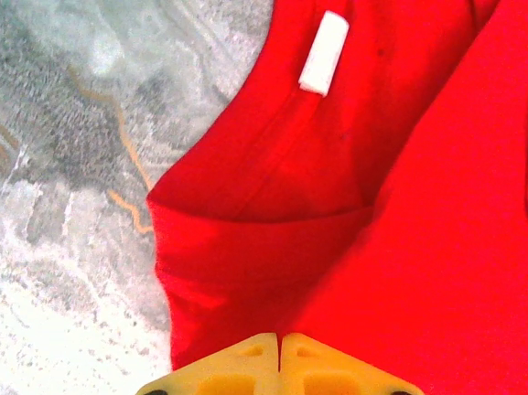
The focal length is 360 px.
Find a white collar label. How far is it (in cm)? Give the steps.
Location: (324, 52)
Endpoints: (310, 48), (338, 57)
Size in pixels = sqrt((338 - 310)^2 + (57 - 48)^2) = 29 px
Actual size: about 1.1 cm
Depth = focal length * actual size / size in pixels = 360 * 1.1 / 29 = 13.7 cm
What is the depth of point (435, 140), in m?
0.133
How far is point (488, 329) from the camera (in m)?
0.137
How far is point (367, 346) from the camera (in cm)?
13.0
